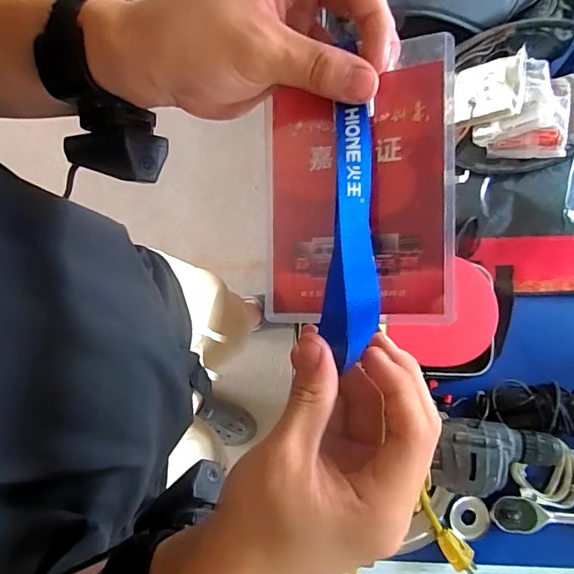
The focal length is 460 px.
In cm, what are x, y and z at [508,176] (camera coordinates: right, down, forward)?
(32.2, -16.0, 68.3)

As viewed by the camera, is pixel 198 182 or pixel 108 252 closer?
pixel 108 252

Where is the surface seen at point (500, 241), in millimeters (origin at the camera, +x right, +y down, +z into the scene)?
(308, -66, 677)

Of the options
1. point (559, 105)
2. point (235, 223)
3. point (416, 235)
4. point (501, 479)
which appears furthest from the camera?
point (235, 223)

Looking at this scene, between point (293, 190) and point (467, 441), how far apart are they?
0.426 metres

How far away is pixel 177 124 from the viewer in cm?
159.5

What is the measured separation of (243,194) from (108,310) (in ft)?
4.181

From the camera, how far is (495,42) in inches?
28.81

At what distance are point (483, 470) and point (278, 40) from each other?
0.501 metres

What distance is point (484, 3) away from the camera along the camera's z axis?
733mm

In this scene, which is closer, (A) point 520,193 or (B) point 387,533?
(B) point 387,533

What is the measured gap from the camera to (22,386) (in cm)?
25.1

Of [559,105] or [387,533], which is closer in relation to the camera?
[387,533]

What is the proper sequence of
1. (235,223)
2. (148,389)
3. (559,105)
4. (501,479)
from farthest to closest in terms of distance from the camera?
(235,223) > (559,105) > (501,479) > (148,389)

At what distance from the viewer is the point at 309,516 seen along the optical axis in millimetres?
190

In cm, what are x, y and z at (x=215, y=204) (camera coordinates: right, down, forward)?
(-24.3, -27.5, 156.9)

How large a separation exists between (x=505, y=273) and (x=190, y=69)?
59.3 cm

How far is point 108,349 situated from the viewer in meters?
0.322

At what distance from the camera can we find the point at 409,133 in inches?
9.06

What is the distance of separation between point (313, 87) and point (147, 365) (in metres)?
0.246

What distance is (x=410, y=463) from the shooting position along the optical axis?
7.49 inches

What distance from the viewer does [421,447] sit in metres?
0.192

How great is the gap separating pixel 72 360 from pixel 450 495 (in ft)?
1.674
